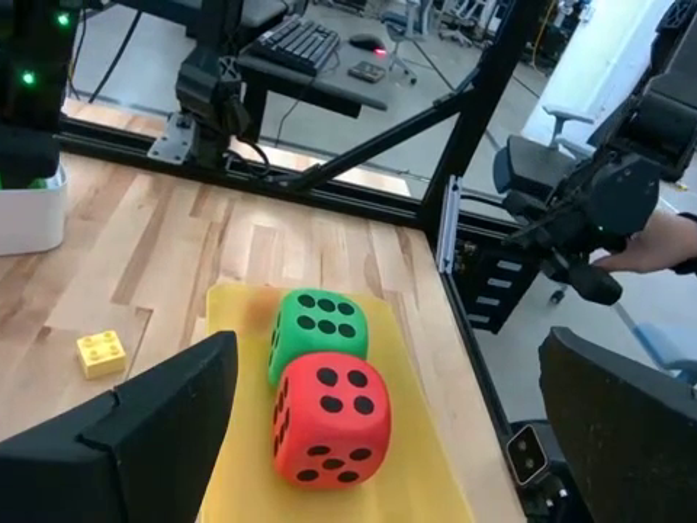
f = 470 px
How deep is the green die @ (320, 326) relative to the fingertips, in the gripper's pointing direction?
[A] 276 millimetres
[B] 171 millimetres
A
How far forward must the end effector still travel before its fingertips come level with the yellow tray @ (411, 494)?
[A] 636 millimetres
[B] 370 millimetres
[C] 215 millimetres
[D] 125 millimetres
C
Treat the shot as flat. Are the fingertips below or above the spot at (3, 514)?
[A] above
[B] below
A
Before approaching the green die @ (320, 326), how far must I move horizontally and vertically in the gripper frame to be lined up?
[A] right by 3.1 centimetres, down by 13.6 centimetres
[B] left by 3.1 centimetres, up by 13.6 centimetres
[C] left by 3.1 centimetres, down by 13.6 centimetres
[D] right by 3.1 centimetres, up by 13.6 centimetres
C
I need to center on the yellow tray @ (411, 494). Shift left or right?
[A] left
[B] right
B
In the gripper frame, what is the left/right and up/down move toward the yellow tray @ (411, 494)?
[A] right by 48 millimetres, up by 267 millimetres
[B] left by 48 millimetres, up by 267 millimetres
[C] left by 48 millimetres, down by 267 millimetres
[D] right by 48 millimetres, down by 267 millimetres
D
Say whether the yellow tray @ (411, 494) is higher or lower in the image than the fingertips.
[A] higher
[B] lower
B
